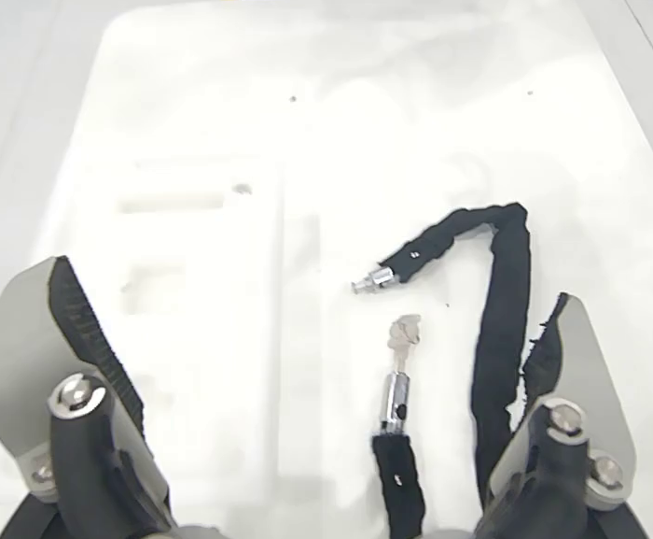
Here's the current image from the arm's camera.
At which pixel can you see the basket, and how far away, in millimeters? I can't see the basket here.
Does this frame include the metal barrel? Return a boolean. True
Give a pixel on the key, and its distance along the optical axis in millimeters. <407, 331>, 357 millimetres
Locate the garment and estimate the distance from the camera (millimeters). No garment in view, so I can't say.
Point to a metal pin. <369, 282>
